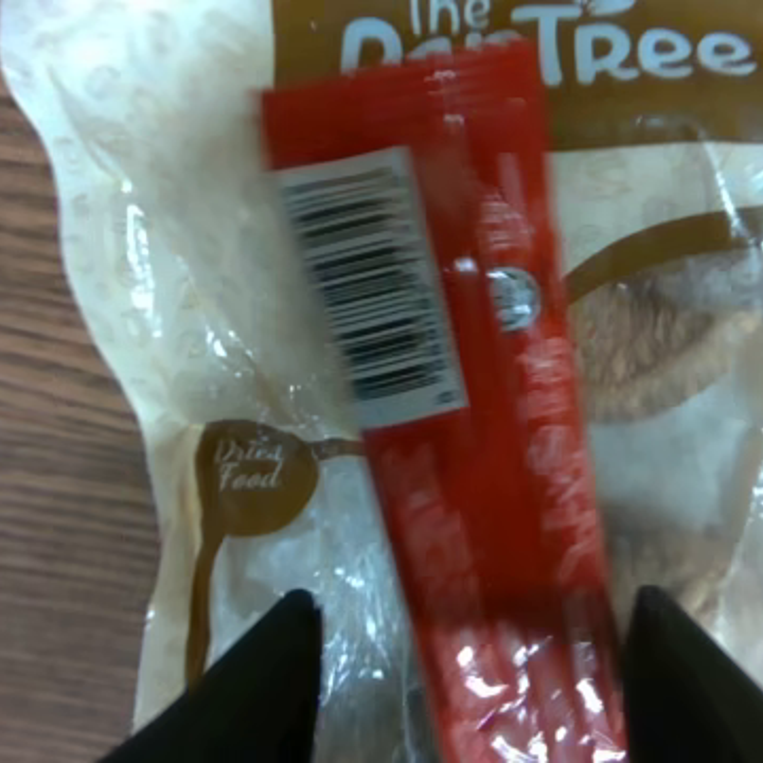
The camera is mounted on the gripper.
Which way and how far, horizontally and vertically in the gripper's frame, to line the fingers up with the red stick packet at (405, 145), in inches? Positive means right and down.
[-0.3, -2.4]
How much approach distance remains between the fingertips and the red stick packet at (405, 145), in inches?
0.9
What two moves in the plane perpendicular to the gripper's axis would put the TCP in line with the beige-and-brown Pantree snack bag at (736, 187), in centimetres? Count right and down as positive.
[+4.1, -5.4]
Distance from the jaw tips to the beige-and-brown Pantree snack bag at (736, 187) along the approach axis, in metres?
0.033
